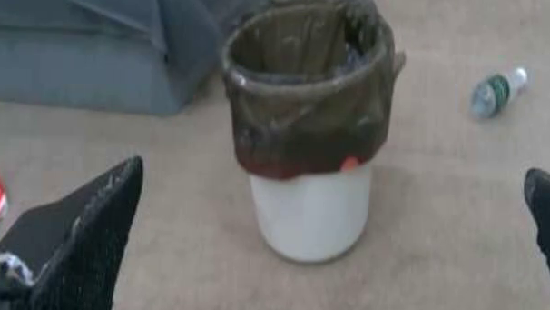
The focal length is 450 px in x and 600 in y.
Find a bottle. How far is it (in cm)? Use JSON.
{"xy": [494, 93], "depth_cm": 93.1}
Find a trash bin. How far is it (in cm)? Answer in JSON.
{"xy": [299, 49], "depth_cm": 77.1}
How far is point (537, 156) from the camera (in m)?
0.861
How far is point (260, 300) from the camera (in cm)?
68.3
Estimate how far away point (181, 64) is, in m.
1.003
